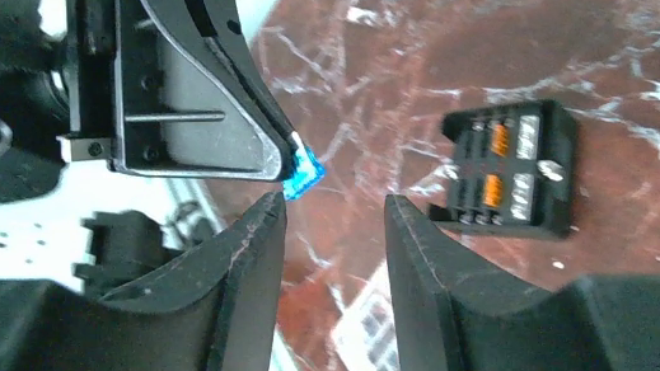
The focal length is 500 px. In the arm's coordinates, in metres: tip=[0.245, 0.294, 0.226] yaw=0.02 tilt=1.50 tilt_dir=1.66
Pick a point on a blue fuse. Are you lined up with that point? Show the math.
Blue fuse: at (303, 178)
Where the gripper would land if it went straight down: (593, 328)
Offset right in the picture ≈ -0.017 m
Offset up in the picture ≈ 0.017 m
Picture right, in the arm's axes = (cos(yaw), sin(yaw)) = (cos(0.02), sin(0.02)) = (1.000, 0.020)
Picture up, in the arm's axes = (-sin(yaw), cos(yaw)) = (-0.020, 1.000)
Move = offset right × picture right + offset up × picture up = -0.017 × (1.000, 0.020) + 0.017 × (-0.020, 1.000) = (-0.017, 0.017) m
Goal = tip + move = (0.245, 0.294) + (-0.017, 0.017) = (0.228, 0.311) m
Distance to move = √((-0.017)² + 0.017²) = 0.024 m
Lined up (within 0.02 m)? 0.024 ≥ 0.02, so no
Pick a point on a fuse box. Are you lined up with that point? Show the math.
Fuse box: at (511, 169)
Where the gripper would land if it went straight down: (593, 328)
Offset right in the picture ≈ -0.015 m
Offset up in the picture ≈ 0.096 m
Picture right, in the arm's axes = (cos(yaw), sin(yaw)) = (cos(0.02), sin(0.02)) = (1.000, 0.020)
Picture up, in the arm's axes = (-sin(yaw), cos(yaw)) = (-0.020, 1.000)
Move = offset right × picture right + offset up × picture up = -0.015 × (1.000, 0.020) + 0.096 × (-0.020, 1.000) = (-0.017, 0.096) m
Goal = tip + move = (0.245, 0.294) + (-0.017, 0.096) = (0.228, 0.390) m
Distance to move = √((-0.017)² + 0.096²) = 0.097 m
Lined up (within 0.02 m)? 0.097 ≥ 0.02, so no
